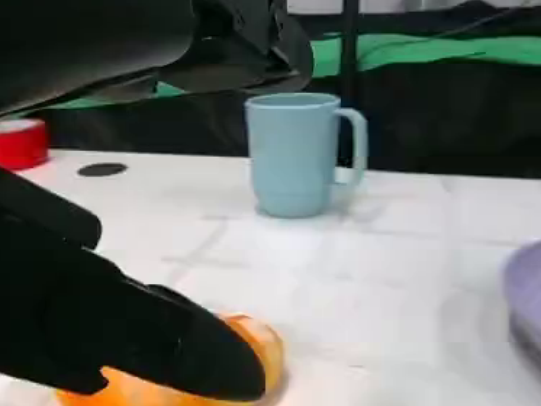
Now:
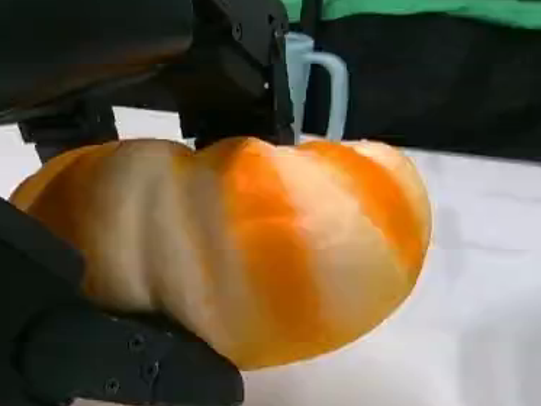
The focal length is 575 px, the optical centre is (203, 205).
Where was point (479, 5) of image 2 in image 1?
[495, 47]
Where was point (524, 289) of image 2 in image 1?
[497, 269]
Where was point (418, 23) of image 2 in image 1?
[440, 69]
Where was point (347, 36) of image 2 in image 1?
[379, 85]
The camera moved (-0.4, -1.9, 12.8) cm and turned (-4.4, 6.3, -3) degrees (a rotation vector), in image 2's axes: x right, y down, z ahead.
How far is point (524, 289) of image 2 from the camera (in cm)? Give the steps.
Match in image 1: (497, 269)
Lens distortion: small
With the camera's turn undone = (497, 269) rotated by (4.4, -6.3, 3) degrees = (417, 235)
Shift in x = 417 - 524 = -107 px
Pixels from centre = 417 - 203 = 214 px
Depth = (focal length · move right - pixels from centre · move ahead) / shift = (575 · (-0.4) - 214 · 12.8) / (-107) = (-230 - 2739.2) / (-107) = -2969.2 / (-107) = 27.7 cm
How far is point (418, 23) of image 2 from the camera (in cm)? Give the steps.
Match in image 1: (440, 69)
Lens distortion: small
With the camera's turn undone = (440, 69) rotated by (4.4, -6.3, 3) degrees = (381, 39)
Shift in x = 381 - 418 = -37 px
Pixels from centre = 381 - 203 = 178 px
Depth = (focal length · move right - pixels from centre · move ahead) / shift = (575 · (-0.4) - 178 · 12.8) / (-37) = (-230 - 2278.4) / (-37) = -2508.4 / (-37) = 67.8 cm
